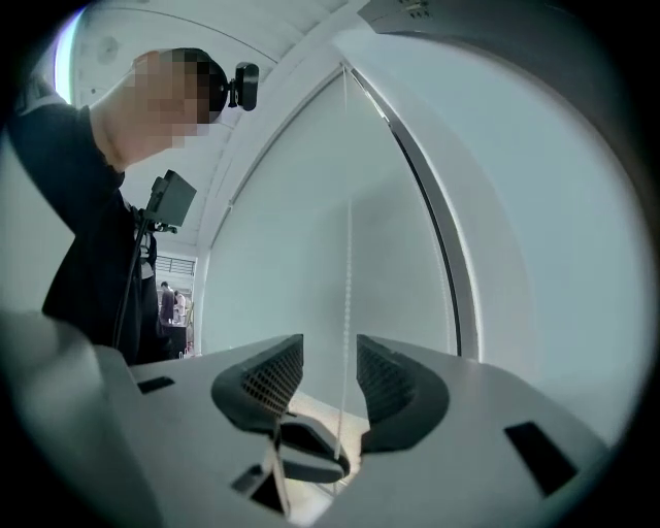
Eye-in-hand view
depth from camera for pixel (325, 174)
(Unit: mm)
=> Roughly 534 millimeters.
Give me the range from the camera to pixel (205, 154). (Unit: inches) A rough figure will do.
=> Roughly 48 inches.
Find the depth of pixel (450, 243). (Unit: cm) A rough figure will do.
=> Roughly 25 centimeters.
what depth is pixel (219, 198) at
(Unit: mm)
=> Roughly 1628 millimeters.
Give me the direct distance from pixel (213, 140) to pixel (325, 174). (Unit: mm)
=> Roughly 1566 millimeters.
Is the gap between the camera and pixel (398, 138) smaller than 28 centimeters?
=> No.
